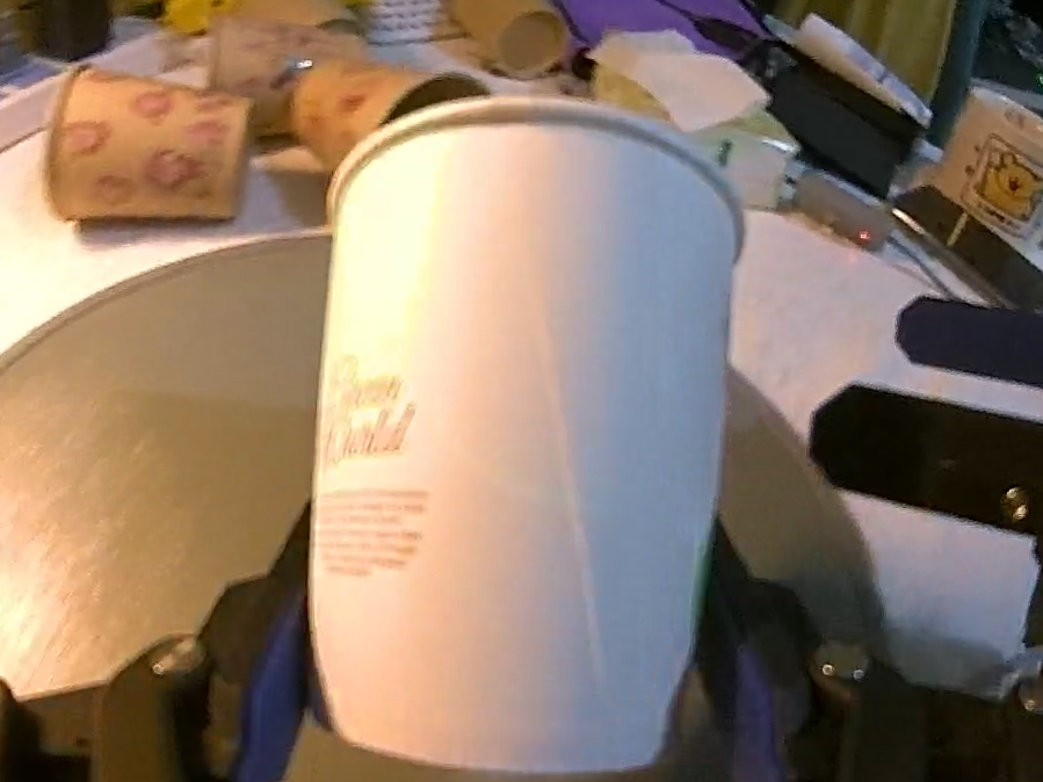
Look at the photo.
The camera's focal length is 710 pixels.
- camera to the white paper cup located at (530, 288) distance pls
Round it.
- The white paper cup located at (530, 288) sits about 8 cm away.
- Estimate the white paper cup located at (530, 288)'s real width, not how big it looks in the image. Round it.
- Best guess: 5 cm.
